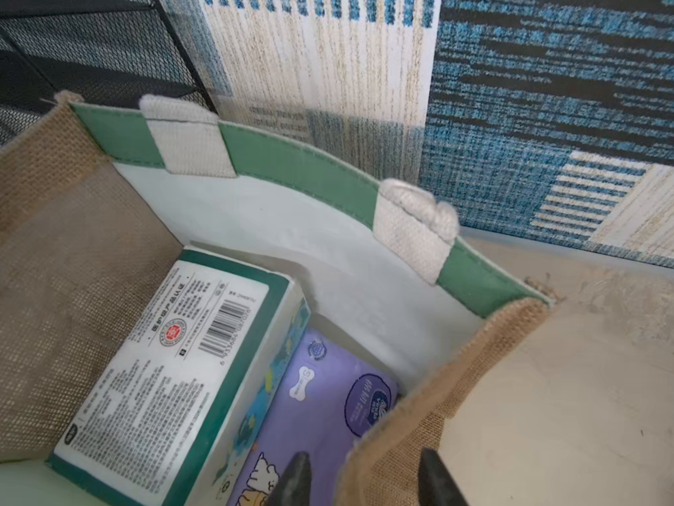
Query: Give the end-effector-frame move to the canvas bag @ (36, 255), all three parts.
Result: Left by 17.4 centimeters / up by 2.3 centimeters / forward by 9.8 centimeters
Query: How far is the lilac pack @ (336, 393) from the end effector fingertips?
Result: 16.0 centimeters
